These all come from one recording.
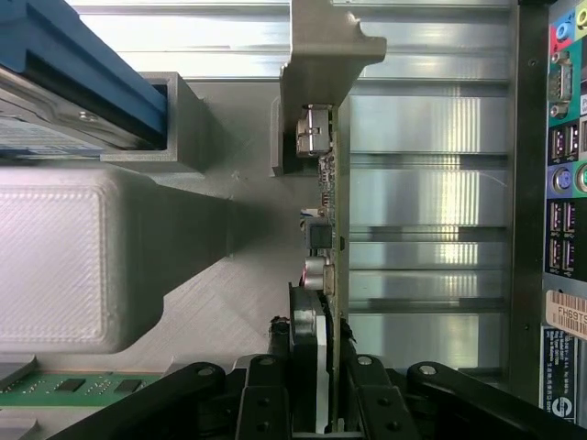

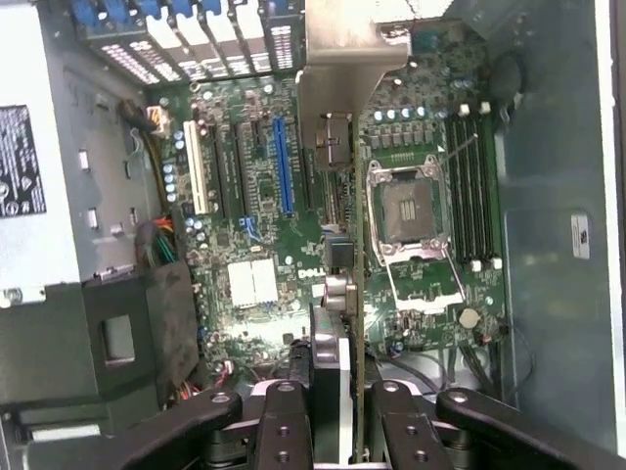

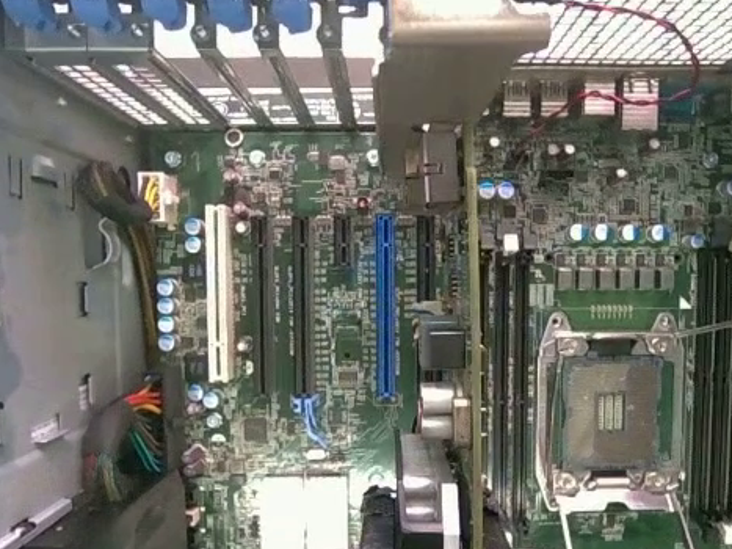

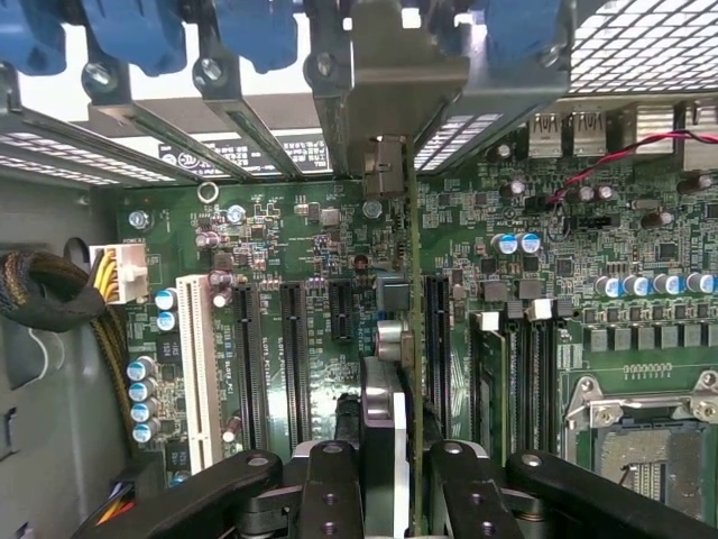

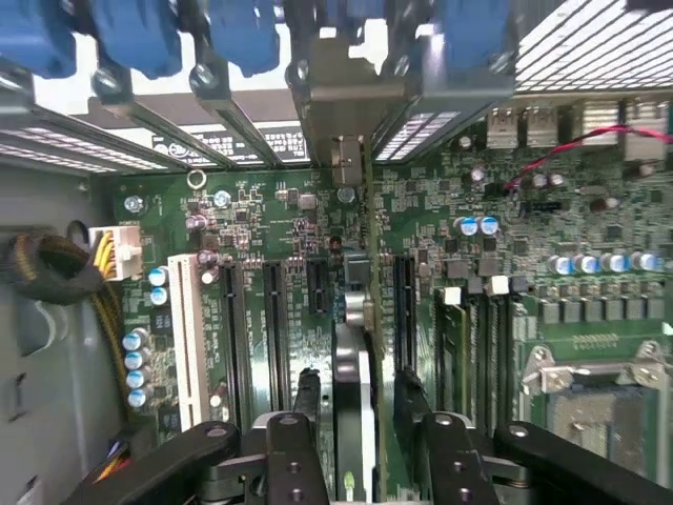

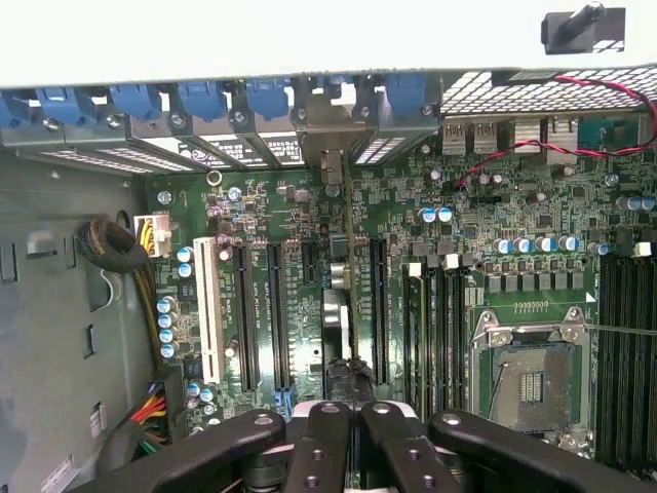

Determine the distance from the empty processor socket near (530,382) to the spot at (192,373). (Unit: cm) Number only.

21

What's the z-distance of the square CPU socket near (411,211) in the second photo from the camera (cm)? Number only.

38

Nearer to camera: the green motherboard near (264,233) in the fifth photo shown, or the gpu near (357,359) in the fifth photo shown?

gpu

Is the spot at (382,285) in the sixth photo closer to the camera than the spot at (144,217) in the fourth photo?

No

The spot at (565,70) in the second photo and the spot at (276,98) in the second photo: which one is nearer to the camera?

spot at (565,70) in the second photo

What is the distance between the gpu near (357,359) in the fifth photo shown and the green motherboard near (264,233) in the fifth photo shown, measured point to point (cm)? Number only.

9

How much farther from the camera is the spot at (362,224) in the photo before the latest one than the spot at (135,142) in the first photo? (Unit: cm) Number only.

5

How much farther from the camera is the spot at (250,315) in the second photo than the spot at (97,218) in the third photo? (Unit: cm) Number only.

11

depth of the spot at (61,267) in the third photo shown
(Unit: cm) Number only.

24

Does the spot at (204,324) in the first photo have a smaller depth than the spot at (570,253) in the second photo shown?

Yes

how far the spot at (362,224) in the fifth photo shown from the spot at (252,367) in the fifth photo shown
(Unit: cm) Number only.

9

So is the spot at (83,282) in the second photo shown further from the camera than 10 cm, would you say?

Yes

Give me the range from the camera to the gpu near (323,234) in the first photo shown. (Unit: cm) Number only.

13

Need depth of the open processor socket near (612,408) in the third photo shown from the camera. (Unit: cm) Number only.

31

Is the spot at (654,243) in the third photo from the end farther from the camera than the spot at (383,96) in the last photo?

Yes

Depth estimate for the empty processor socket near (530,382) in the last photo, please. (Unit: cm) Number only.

25

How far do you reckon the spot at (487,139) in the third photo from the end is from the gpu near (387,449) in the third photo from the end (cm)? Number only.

9

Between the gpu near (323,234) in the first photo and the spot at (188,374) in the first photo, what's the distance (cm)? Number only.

6

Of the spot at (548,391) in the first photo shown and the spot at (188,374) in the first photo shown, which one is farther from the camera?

spot at (548,391) in the first photo shown

